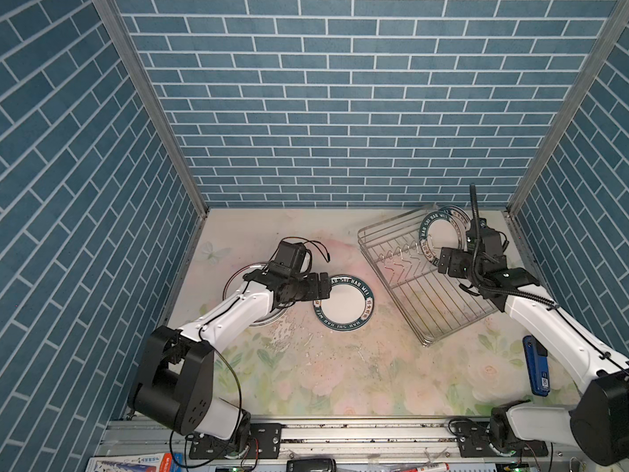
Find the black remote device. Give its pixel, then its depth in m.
(306, 465), 0.738 m
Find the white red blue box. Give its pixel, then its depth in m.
(164, 462), 0.710 m
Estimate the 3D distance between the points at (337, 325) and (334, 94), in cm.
65.4
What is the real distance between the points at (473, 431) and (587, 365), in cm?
41.9
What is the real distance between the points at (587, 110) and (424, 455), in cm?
99.3
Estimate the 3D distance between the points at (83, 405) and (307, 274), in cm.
54.3
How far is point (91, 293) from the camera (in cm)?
72.1
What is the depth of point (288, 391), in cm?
82.5
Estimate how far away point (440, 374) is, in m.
0.856
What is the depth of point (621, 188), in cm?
78.3
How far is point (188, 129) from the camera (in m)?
1.010
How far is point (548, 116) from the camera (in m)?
0.990
